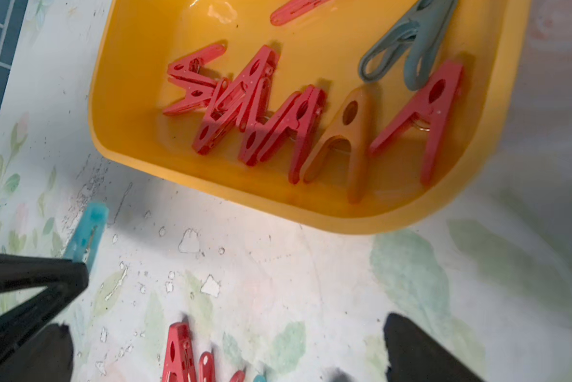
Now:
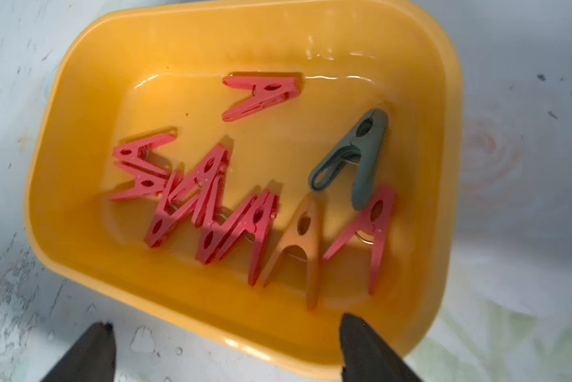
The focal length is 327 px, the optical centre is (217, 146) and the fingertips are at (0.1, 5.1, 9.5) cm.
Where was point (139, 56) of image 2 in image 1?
out of view
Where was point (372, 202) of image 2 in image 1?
[432, 82]
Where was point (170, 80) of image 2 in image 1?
out of view
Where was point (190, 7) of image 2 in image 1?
out of view
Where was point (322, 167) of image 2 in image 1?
[374, 52]
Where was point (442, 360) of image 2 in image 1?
[511, 260]
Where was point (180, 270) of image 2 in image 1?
[224, 171]
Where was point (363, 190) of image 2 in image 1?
[419, 65]
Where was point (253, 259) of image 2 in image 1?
[295, 155]
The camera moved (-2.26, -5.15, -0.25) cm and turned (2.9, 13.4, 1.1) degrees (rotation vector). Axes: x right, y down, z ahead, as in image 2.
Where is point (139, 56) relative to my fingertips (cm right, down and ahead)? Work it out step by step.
In image 1: out of view, so can't triangulate
Depth by eye ≈ 26.1 cm
Right of the camera ≈ -6.2 cm
Down from the camera ≈ -6.8 cm
From the fingertips = (right, down, depth) - fingertips = (-6.2, -6.8, 26.1) - (0.1, 5.1, 9.5) = (-6.3, -11.9, 16.6) cm
Would the fingertips close on that exact spot? no
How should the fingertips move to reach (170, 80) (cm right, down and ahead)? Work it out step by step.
In image 1: out of view, so can't triangulate
Depth by eye ≈ 27.5 cm
Right of the camera ≈ -4.0 cm
Down from the camera ≈ -5.2 cm
From the fingertips = (right, down, depth) - fingertips = (-4.0, -5.2, 27.5) - (0.1, 5.1, 9.5) = (-4.1, -10.3, 18.0) cm
Would the fingertips close on that exact spot? no
